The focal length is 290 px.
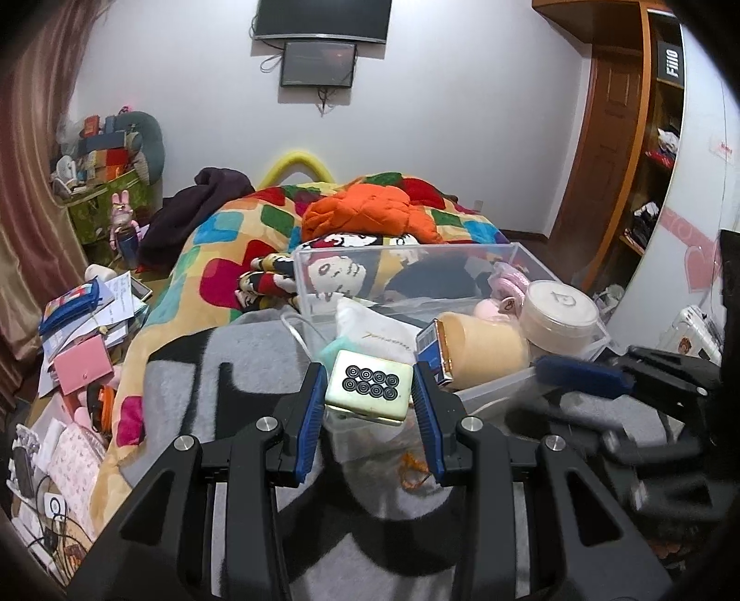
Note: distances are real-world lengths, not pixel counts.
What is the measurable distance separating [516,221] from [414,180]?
1.685 metres

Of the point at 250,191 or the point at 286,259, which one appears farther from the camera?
the point at 250,191

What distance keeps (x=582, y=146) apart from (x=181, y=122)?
9.442 ft

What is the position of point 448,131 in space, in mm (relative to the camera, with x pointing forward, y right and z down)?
(1581, 512, -1098)

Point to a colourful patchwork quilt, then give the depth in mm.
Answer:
(222, 241), 633 mm

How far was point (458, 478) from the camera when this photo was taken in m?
0.064

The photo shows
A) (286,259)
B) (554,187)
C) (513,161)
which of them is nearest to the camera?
(286,259)

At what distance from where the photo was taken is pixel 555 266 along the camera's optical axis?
6.588 ft

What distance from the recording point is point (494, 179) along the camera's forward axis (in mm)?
1871

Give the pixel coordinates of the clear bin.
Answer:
[523,252]

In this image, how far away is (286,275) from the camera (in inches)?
15.90

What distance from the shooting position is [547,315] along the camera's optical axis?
0.170 m

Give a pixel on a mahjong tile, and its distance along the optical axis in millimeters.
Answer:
(368, 386), 110 millimeters

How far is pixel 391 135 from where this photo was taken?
1548mm

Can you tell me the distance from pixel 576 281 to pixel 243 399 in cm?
211.7

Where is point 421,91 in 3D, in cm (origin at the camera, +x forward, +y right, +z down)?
(138.1, 30.9, -126.8)

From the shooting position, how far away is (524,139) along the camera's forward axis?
167.6cm

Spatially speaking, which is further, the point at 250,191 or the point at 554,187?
the point at 554,187

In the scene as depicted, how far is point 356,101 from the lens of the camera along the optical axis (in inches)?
53.93

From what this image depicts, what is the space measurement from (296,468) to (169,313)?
0.522 m
